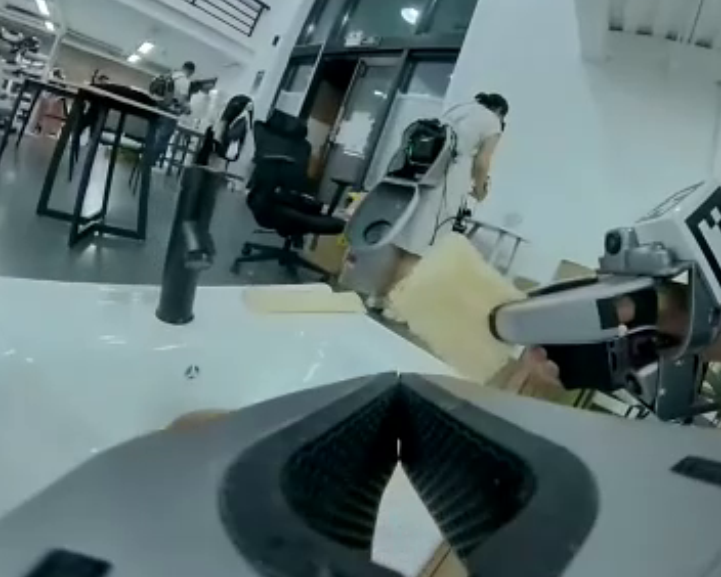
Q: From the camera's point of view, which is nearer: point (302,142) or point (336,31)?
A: point (302,142)
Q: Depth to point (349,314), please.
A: about 1.7 feet
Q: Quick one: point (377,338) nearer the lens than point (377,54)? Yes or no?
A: yes
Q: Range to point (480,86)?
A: about 7.3 feet
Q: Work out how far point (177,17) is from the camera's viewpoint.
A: about 11.7 feet
